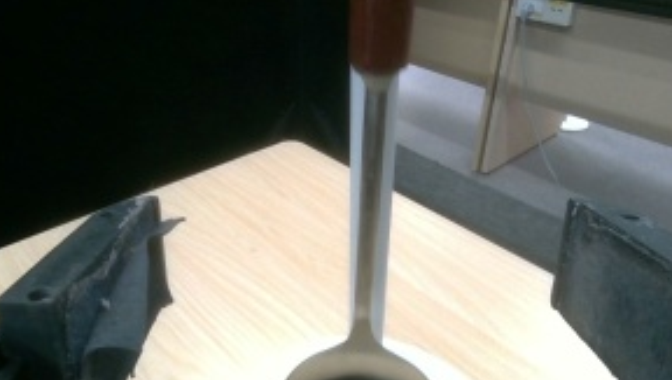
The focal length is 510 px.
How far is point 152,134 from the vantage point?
121.8cm

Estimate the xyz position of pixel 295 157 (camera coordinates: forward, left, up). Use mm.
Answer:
(716, 58, 46)

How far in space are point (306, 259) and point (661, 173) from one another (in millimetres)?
1852

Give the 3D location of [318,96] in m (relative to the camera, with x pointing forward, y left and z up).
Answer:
(1.557, 0.055, 0.286)

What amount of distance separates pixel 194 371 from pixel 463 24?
154.9cm

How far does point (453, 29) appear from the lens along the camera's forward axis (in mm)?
1718

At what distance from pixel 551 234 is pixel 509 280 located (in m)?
1.185

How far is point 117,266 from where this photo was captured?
0.081 m

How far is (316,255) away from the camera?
54.1 centimetres

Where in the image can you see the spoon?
(369,259)

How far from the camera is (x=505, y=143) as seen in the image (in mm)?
1871

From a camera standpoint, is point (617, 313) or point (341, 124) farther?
point (341, 124)

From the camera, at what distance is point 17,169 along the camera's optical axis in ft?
3.305

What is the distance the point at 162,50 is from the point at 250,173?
2.042 feet

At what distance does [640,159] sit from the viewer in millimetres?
1998

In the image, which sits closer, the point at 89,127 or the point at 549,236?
the point at 89,127

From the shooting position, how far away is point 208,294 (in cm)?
48.3

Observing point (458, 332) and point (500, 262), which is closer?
point (458, 332)
